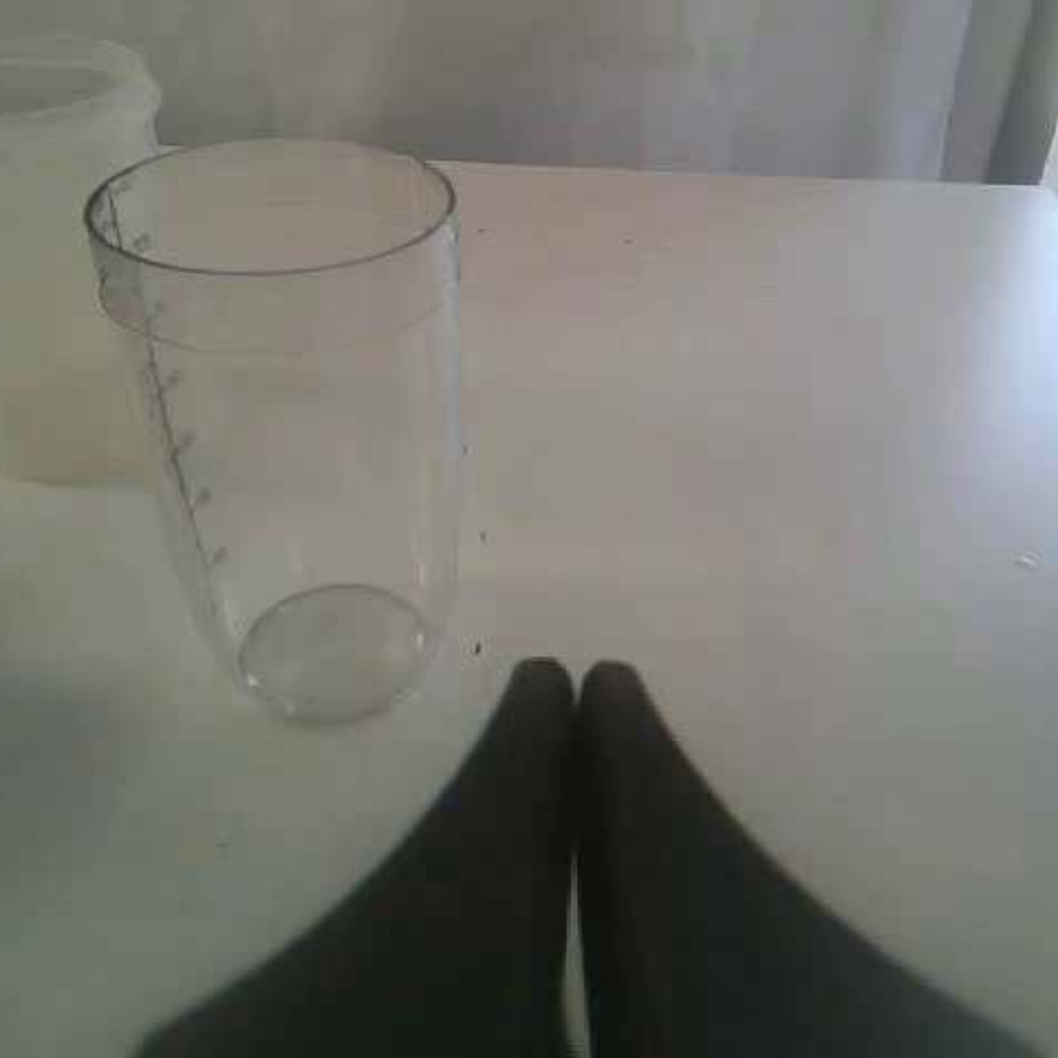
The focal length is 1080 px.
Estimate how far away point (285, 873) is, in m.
0.293
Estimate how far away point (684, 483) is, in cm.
44.4
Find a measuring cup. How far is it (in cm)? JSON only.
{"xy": [294, 419], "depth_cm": 26.2}
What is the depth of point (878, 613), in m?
0.383
